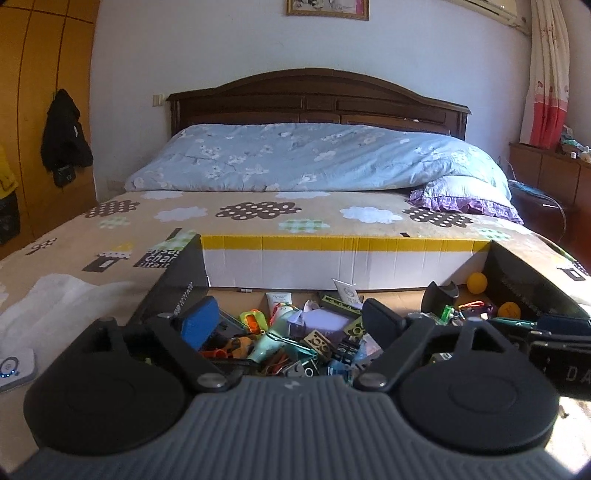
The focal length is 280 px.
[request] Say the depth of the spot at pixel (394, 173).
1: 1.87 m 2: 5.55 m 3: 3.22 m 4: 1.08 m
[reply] 4
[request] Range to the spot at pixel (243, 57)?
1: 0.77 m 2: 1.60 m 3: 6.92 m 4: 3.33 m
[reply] 2
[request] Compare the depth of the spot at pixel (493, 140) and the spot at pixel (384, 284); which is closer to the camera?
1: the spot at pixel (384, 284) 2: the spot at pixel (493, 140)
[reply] 1
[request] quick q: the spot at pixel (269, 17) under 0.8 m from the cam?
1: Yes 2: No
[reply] 2
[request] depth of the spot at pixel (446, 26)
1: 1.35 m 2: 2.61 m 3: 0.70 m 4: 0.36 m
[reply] 1
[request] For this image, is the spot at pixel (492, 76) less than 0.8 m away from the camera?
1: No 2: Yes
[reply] 1
